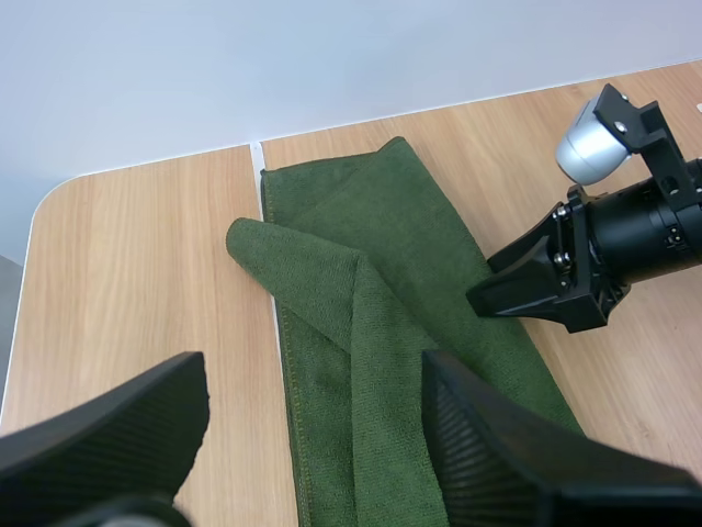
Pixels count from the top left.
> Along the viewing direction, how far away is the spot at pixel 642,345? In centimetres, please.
32.2
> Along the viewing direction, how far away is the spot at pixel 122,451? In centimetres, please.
8.3
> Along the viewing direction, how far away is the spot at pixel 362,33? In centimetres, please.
34.5
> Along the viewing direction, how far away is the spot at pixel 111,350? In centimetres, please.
34.0
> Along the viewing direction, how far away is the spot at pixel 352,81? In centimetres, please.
38.8
